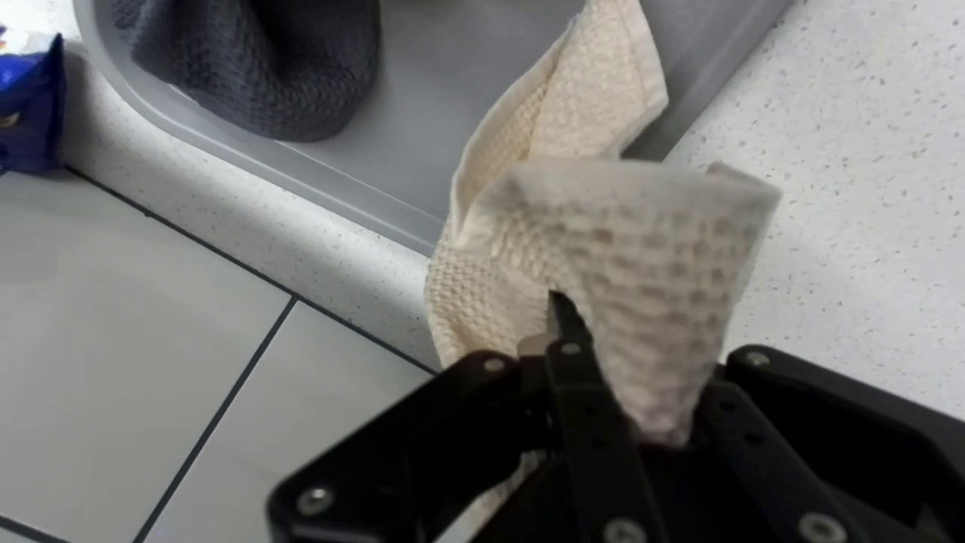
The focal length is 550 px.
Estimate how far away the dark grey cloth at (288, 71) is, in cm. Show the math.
True size ≈ 10.4 cm
Edges: (145, 71), (378, 71)
Size in pixels = 378 - 145 = 233 px
Distance = focal length × true size / size in pixels = 550 × 10.4 / 233 = 24.5 cm
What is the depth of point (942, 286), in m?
0.309
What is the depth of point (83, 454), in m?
0.305
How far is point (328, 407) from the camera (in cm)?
39.9
